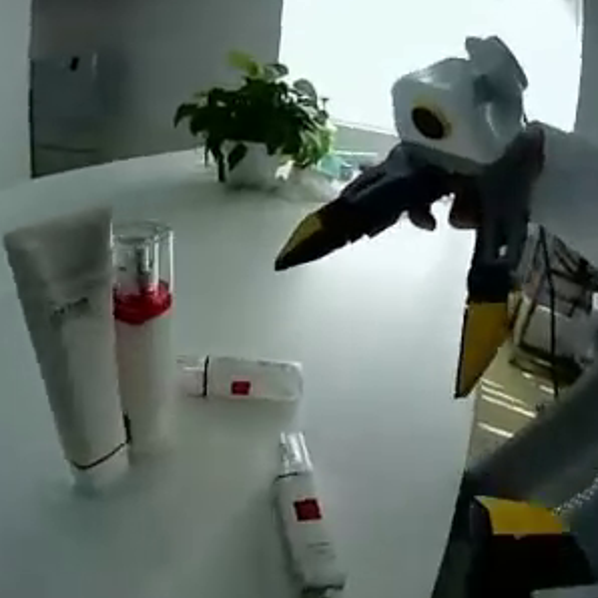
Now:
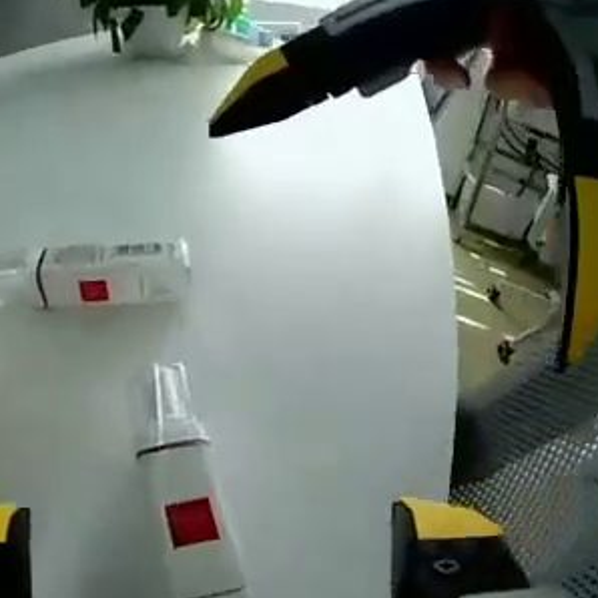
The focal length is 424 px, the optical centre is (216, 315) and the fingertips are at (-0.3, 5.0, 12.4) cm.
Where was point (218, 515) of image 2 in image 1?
[320, 509]
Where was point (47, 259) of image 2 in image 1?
[210, 363]
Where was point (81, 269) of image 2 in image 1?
[234, 373]
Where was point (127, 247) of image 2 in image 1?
[266, 363]
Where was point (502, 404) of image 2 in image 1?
[494, 475]
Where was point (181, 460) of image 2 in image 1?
[299, 481]
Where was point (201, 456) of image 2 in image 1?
[310, 480]
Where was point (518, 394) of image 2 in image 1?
[506, 465]
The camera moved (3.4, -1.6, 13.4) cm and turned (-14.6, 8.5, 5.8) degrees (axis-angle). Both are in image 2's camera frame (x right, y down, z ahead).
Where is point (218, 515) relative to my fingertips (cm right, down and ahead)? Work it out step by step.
Same point in image 1: (320, 509)
Lens distortion: too large to triangulate
Depth by eye ≈ 12.6 cm
Right of the camera ≈ 0.1 cm
Down from the camera ≈ 6.5 cm
From the fingertips = (right, down, depth) - fingertips = (0.1, 6.5, 12.6) - (-0.3, 5.0, 12.4) = (0.4, 1.5, 0.2) cm
Between the fingers? maybe
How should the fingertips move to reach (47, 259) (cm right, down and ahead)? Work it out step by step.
Same point in image 1: (210, 363)
Lens distortion: too large to triangulate
Depth by eye ≈ 21.5 cm
Right of the camera ≈ -9.1 cm
Down from the camera ≈ -3.0 cm
From the fingertips = (right, down, depth) - fingertips = (-9.1, -3.0, 21.5) - (-0.3, 5.0, 12.4) = (-8.8, -8.0, 9.1) cm
Between the fingers? no
